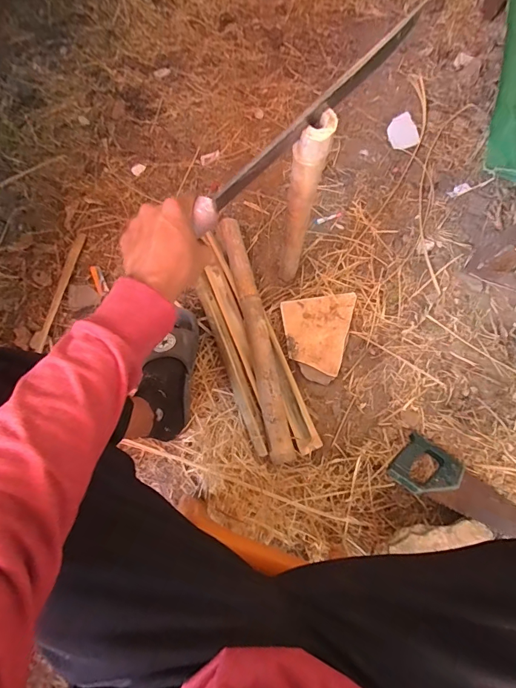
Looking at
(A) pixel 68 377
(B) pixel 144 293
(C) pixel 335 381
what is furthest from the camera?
(C) pixel 335 381

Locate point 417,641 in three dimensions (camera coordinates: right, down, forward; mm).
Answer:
(170, 317, 414)

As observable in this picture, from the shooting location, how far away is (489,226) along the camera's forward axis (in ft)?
2.69

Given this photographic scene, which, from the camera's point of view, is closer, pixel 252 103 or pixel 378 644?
pixel 378 644

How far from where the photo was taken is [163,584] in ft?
1.23

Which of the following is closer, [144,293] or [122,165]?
[144,293]

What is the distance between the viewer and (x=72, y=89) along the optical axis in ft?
3.04

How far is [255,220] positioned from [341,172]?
8.89 inches

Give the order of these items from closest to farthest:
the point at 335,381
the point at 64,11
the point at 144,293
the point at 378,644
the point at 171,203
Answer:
1. the point at 144,293
2. the point at 171,203
3. the point at 378,644
4. the point at 335,381
5. the point at 64,11

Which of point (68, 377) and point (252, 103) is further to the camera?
point (252, 103)

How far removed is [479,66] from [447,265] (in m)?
0.52

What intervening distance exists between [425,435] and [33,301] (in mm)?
812

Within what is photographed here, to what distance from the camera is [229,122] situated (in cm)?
91.6

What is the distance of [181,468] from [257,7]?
1.14 metres

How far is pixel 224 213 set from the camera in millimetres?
849

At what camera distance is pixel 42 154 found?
0.87 m

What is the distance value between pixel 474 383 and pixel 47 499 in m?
0.74

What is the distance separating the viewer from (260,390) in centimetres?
71.1

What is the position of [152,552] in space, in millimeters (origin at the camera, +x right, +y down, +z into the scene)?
(-103, 205, 381)

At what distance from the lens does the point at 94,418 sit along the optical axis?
0.954 ft

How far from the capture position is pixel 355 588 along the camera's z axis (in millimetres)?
447

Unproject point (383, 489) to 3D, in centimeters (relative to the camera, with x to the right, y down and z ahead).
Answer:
(22.9, 26.4, 70.6)

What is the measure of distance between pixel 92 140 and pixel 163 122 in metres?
0.17
